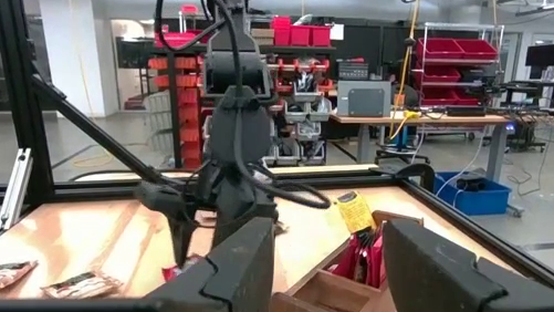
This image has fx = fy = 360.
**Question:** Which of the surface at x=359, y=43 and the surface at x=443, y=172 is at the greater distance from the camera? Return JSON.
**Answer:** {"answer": "surface at x=359, y=43"}

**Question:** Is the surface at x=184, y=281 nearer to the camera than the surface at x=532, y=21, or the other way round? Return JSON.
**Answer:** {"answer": "surface at x=184, y=281"}

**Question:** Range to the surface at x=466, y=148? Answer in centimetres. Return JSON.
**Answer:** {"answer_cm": 408}

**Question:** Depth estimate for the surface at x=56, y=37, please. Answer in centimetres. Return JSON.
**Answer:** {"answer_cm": 424}

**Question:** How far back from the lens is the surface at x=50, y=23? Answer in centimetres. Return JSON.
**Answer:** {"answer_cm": 420}

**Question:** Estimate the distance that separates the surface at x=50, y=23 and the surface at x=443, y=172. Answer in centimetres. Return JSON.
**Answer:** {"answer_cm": 451}

